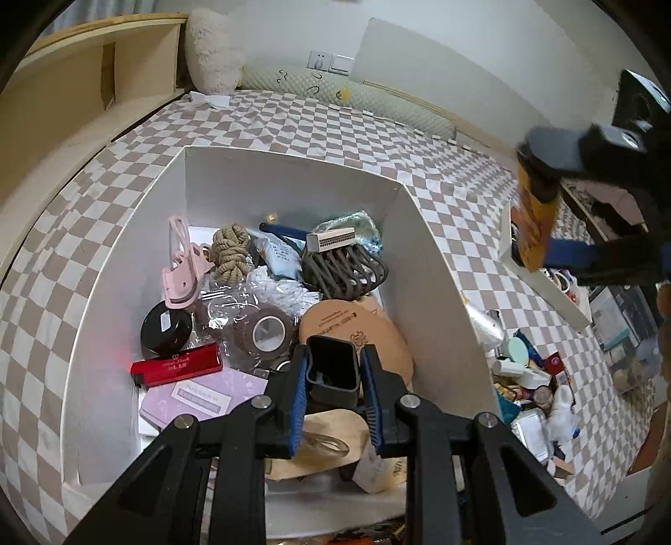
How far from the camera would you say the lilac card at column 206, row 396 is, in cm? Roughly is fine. 15 centimeters.
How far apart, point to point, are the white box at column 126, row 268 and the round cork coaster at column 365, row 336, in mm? 202 millimeters.
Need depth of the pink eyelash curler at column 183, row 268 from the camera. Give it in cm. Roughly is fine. 19 centimeters.
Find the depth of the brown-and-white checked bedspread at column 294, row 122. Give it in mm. 570 millimeters.
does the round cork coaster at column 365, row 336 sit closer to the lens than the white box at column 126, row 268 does No.
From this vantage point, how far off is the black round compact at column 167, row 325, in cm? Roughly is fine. 17 centimeters.
